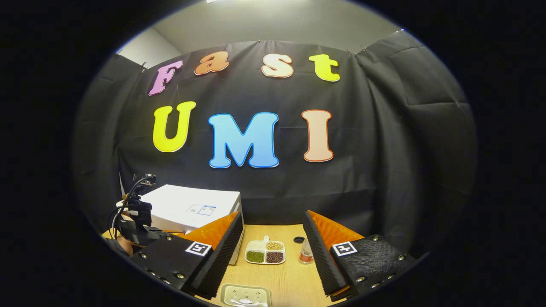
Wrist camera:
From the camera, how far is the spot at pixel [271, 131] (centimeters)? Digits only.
61.6
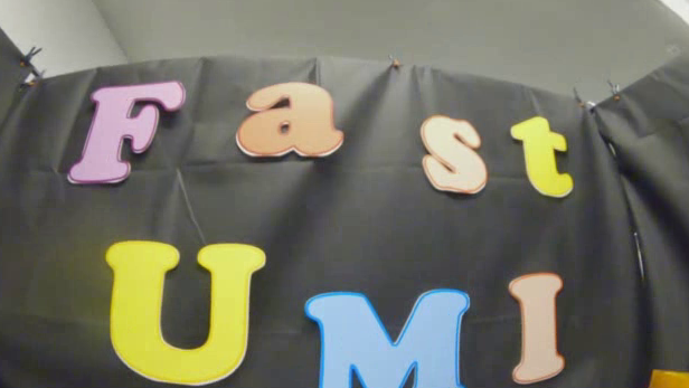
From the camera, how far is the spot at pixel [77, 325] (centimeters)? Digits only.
53.7
